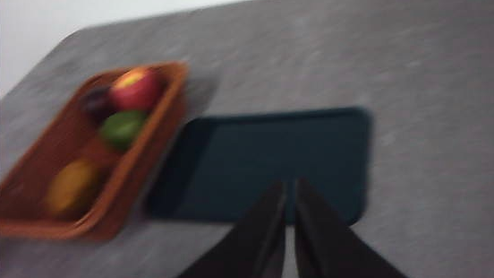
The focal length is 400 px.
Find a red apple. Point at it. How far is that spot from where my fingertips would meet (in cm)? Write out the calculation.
Where the fingertips would meet: at (291, 192), depth ≈ 12.3 cm
Red apple: at (136, 91), depth ≈ 56.3 cm
Forward = object depth − fingertip depth = 56.3 − 12.3 = 44.0 cm
Right of the fingertips ≈ -21.2 cm
Down from the fingertips ≈ -3.5 cm
Distance = √(forward² + right² + down²) = √(44.0² + (-21.2)² + (-3.5)²) = 49.0 cm
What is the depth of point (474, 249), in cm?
34.3
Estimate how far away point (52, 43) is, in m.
1.078
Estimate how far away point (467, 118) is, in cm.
44.8
